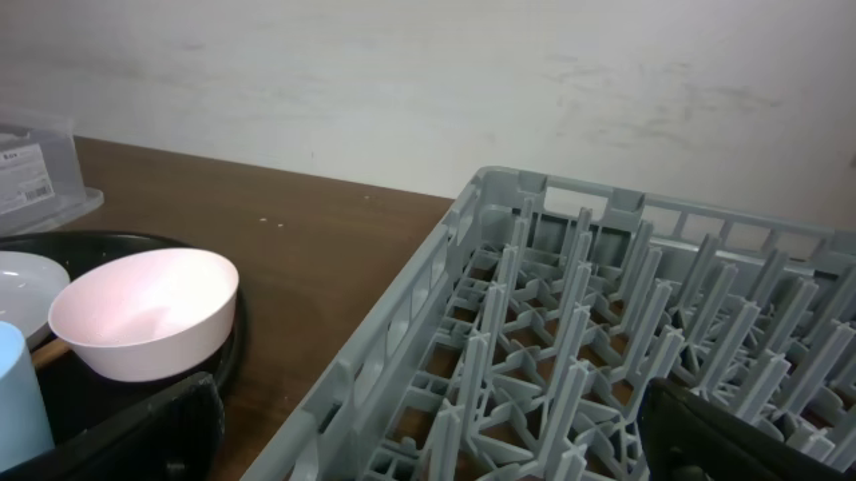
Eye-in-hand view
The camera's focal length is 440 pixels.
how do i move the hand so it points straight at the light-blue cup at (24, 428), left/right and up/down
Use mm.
left: 199, then down: 104
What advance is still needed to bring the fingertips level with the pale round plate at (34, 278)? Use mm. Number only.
256
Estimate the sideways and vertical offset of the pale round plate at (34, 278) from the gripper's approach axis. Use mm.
left: 346, then down: 118
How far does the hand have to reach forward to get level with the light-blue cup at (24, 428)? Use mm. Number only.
83
